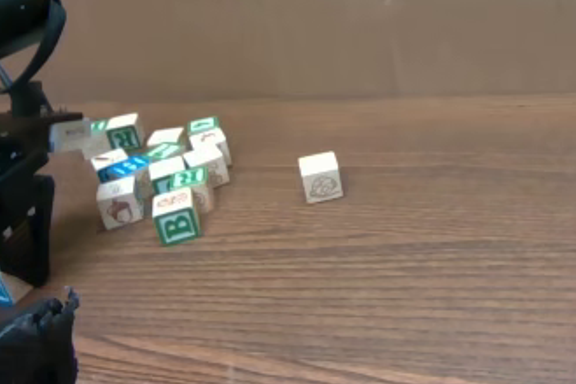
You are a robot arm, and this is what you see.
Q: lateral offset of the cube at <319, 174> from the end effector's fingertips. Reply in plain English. Relative to the jaws, the side-to-side position of the cube at <319, 174> is 4.4 cm left.
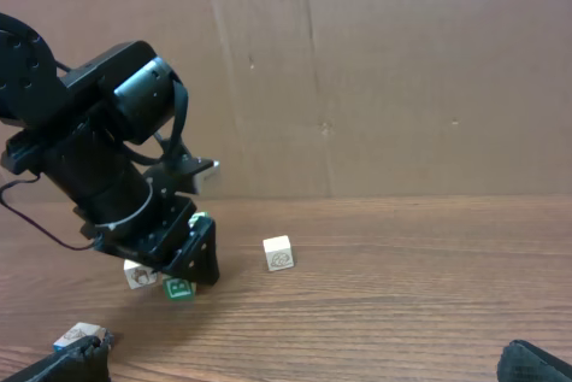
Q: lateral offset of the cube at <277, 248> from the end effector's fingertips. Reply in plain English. Relative to the jaws, the side-to-side position of the cube at <277, 248> is 4.4 cm left.
